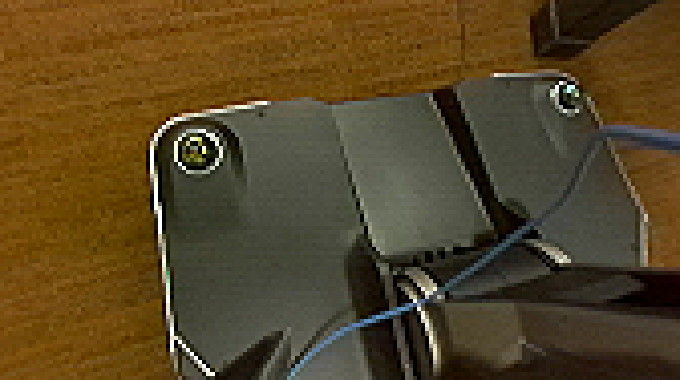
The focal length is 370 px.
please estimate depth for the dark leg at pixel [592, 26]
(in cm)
86.5 centimetres

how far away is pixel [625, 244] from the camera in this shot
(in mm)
530 millimetres

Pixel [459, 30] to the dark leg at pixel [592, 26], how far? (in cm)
31.6 centimetres

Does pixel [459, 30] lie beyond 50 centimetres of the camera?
yes

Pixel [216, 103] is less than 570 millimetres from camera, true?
no

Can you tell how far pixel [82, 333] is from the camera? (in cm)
61.2 centimetres

